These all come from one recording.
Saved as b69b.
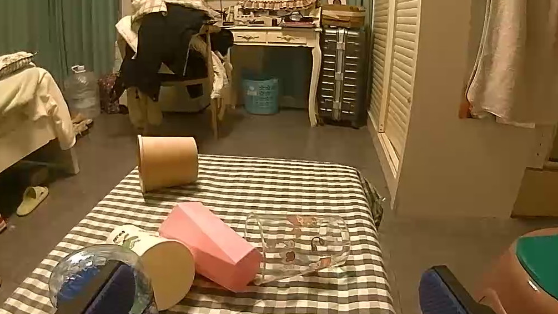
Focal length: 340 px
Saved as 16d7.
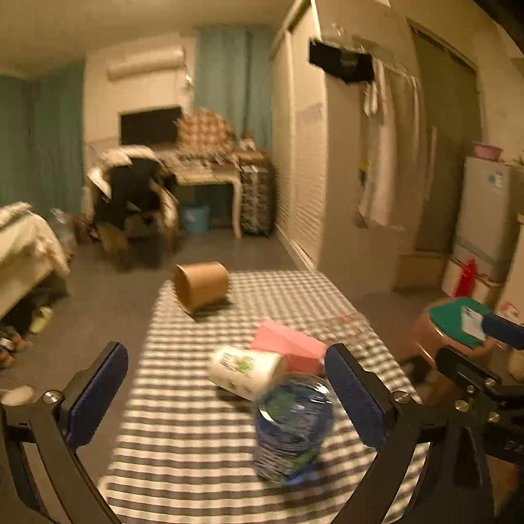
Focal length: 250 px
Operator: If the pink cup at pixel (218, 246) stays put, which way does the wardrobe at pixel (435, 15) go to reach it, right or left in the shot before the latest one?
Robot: Left
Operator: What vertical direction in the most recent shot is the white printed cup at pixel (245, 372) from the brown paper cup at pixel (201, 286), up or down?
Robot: Down
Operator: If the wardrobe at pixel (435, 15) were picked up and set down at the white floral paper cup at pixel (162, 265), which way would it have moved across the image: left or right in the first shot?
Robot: Left
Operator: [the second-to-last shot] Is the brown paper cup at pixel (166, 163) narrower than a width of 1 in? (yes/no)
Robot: No
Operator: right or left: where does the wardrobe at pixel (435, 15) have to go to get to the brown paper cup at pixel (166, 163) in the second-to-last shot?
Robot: Left
